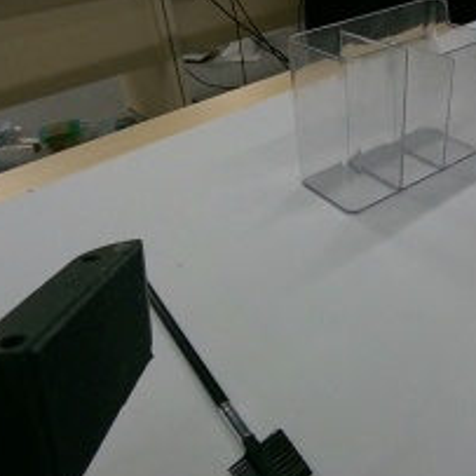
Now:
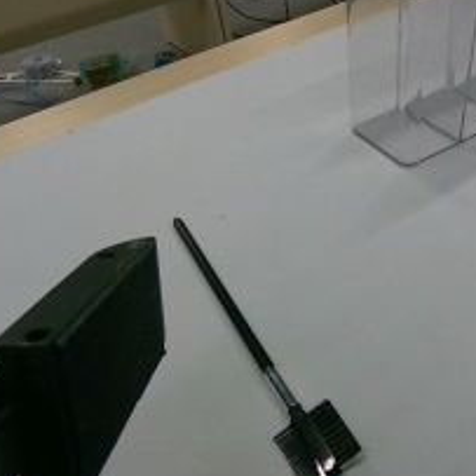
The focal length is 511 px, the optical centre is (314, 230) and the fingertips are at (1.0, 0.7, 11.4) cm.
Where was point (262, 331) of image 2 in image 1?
[217, 370]
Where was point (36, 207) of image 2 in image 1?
out of view
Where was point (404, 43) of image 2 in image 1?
[344, 104]
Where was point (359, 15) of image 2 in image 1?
[304, 80]
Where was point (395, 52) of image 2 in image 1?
[336, 113]
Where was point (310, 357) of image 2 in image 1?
[263, 391]
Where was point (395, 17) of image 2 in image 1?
[335, 82]
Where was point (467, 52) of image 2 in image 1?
[401, 111]
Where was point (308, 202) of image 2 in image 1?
[261, 249]
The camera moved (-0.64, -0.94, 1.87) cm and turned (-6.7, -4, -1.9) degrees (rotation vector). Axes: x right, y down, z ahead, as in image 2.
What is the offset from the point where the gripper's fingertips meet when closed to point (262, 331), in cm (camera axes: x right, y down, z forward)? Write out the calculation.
Match in image 1: (217, 370)
Lens distortion: small
Without the rotation = (217, 370) rotated by (6.7, 4, 1.9) degrees = (252, 304)
Shift in y = 304 - 331 = -27 px
Pixels from centre = 304 - 230 = 74 px
Depth = (focal length × move down - pixels from centre × move ahead) / shift = (511 × (-0.94) - 74 × 1.87) / (-27) = (-480.34 - 138.38) / (-27) = -618.72 / (-27) = 22.9 cm
Right of the camera = (x - centre x) × depth / focal length = (262 - 314) × 22.9 / 511 = -2.3 cm
Down from the camera = (y - centre y) × depth / focal length = (331 - 230) × 22.9 / 511 = 4.5 cm
From the fingertips = (right, down, depth) - fingertips = (-2.3, 4.5, 22.9) - (1.0, 0.7, 11.4) = (-3.3, 3.8, 11.5) cm
Between the fingers? no
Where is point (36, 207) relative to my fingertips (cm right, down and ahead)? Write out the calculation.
Match in image 1: out of view, so can't triangulate
Depth ≈ 30.3 cm
Right of the camera = (x - centre x) × depth / focal length = (36 - 314) × 30.3 / 511 = -16.5 cm
Down from the camera = (y - centre y) × depth / focal length = (207 - 230) × 30.3 / 511 = -1.4 cm
From the fingertips = (right, down, depth) - fingertips = (-16.5, -1.4, 30.3) - (1.0, 0.7, 11.4) = (-17.5, -2.1, 18.9) cm
Between the fingers? no
